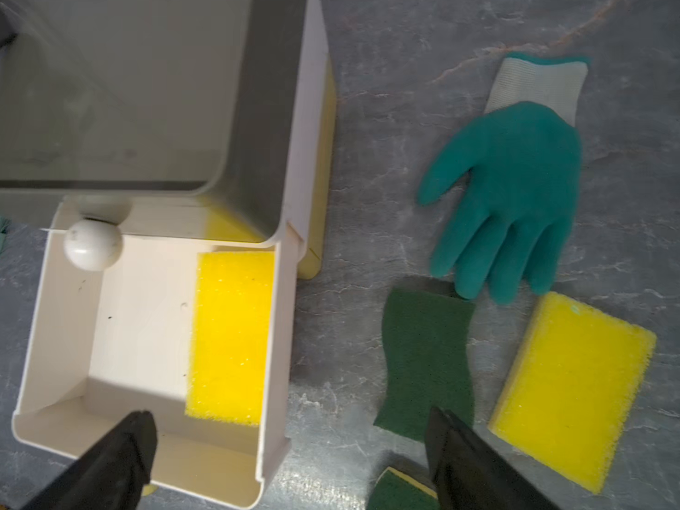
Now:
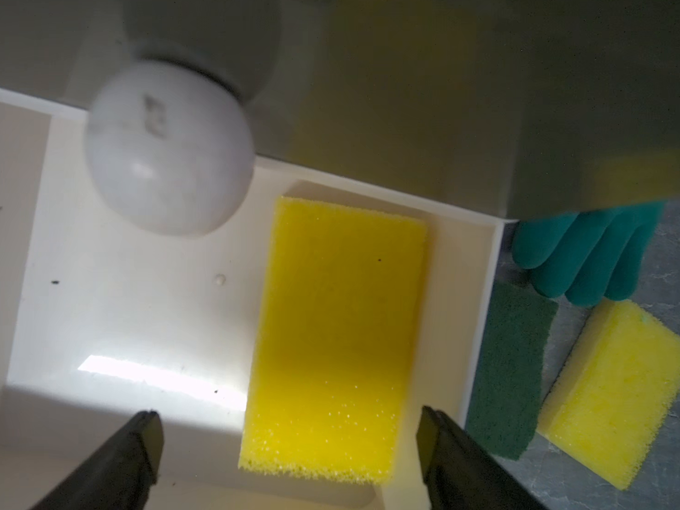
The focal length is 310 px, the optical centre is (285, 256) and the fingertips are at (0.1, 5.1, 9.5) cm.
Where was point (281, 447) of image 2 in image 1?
[208, 401]
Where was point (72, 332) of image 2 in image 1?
[117, 344]
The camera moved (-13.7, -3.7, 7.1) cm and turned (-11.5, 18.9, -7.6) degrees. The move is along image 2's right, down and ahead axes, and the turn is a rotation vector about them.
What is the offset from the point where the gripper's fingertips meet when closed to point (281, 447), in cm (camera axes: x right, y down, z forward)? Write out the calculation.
In image 1: (208, 401)
Lens distortion: small
Corrected for the turn = (208, 401) rotated by (11.5, -18.9, 7.6) degrees = (78, 328)
Parallax in x = 78 - 281 = -203 px
Pixels from centre = 78 - 285 = -207 px
Depth = (focal length × move right - pixels from centre × move ahead) / parallax = (310 × (-13.7) - (-207) × 7.1) / (-203) = (-4247 - (-1469.7)) / (-203) = -2777.3 / (-203) = 13.7 cm
Right of the camera ≈ -0.2 cm
Down from the camera ≈ 7.9 cm
From the fingertips = (right, down, depth) - fingertips = (-0.2, 7.9, 13.7) - (0.1, 5.1, 9.5) = (-0.3, 2.8, 4.2) cm
Is that point where the fingertips would close? no
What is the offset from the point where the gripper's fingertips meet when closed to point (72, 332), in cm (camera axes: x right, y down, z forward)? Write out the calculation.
In image 1: (117, 344)
Lens distortion: small
Corrected for the turn = (117, 344) rotated by (11.5, -18.9, 7.6) degrees = (-51, 259)
Parallax in x = -51 - 72 = -123 px
Pixels from centre = -51 - 285 = -336 px
Depth = (focal length × move right - pixels from centre × move ahead) / parallax = (310 × (-13.7) - (-336) × 7.1) / (-123) = (-4247 - (-2385.6)) / (-123) = -1861.4 / (-123) = 15.1 cm
Right of the camera ≈ -10.4 cm
Down from the camera ≈ 3.5 cm
From the fingertips = (right, down, depth) - fingertips = (-10.4, 3.5, 15.1) - (0.1, 5.1, 9.5) = (-10.5, -1.6, 5.6) cm
Is that point where the fingertips would close? no
